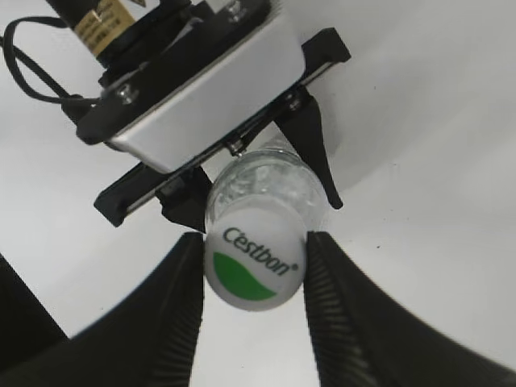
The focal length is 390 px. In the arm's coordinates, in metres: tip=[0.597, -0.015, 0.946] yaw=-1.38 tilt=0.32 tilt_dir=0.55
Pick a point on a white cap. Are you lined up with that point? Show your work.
White cap: at (254, 258)
Where the gripper would land: (256, 261)
Gap right in the image ≈ 0.001 m
Gap up in the image ≈ 0.005 m
Image right, in the arm's axes = (cos(yaw), sin(yaw)) = (cos(-1.38), sin(-1.38)) = (0.190, -0.982)
Image up, in the arm's axes = (-sin(yaw), cos(yaw)) = (0.982, 0.190)
Move = gap right · image right + gap up · image up = 0.001 · (0.190, -0.982) + 0.005 · (0.982, 0.190) = (0.005, 0.000) m
Target = tip + move = (0.597, -0.015) + (0.005, 0.000) = (0.602, -0.015) m
Length of the move = √(0.005² + 0.000²) = 0.005 m
Lined up (within 0.02 m)? 0.005 < 0.02, so yes
